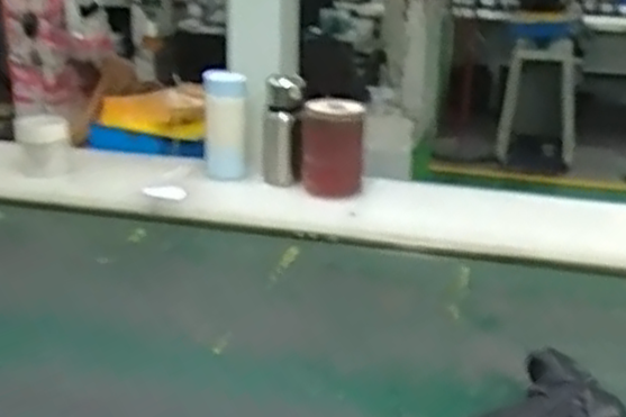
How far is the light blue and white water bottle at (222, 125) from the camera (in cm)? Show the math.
Edge pixels: (225, 70), (225, 181)
Actual size parallel to the image plane ≈ 19.9 cm
Apparent size = 181 - 70 = 111 px
Focal length ≈ 800 px
Depth = focal length × actual size / apparent size = 800 × 19.9 / 111 = 143.4 cm
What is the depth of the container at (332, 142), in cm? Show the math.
Edge pixels: (334, 98), (330, 199)
Actual size parallel to the image plane ≈ 17.8 cm
Apparent size = √((334 - 330)² + (199 - 98)²) = 101 px
Depth = focal length × actual size / apparent size = 800 × 17.8 / 101 = 141.0 cm
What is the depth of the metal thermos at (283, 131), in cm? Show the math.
Edge pixels: (285, 75), (279, 187)
Actual size parallel to the image plane ≈ 19.7 cm
Apparent size = √((285 - 279)² + (187 - 75)²) = 112 px
Depth = focal length × actual size / apparent size = 800 × 19.7 / 112 = 140.7 cm
